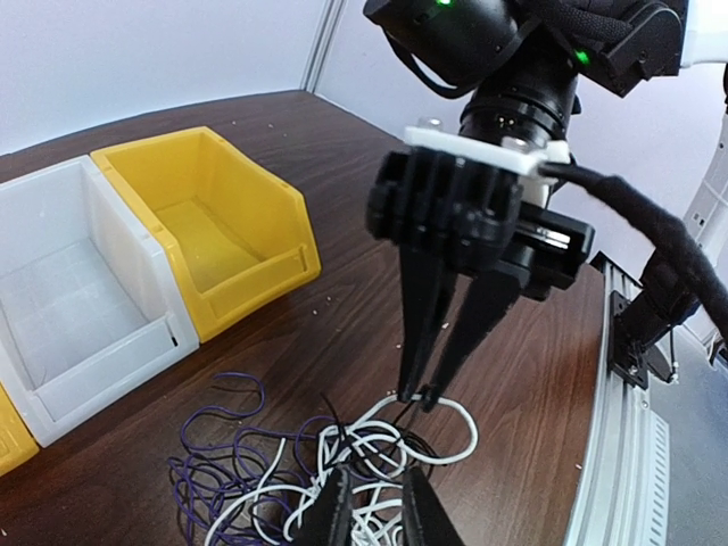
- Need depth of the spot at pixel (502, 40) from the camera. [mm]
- About 138 mm
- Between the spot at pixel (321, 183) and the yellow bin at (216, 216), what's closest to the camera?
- The yellow bin at (216, 216)
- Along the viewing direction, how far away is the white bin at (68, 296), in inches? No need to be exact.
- About 9 in
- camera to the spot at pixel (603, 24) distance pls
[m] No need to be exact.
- About 0.13 m
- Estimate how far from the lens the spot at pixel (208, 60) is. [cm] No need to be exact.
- About 53 cm
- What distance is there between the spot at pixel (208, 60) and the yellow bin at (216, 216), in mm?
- About 384 mm
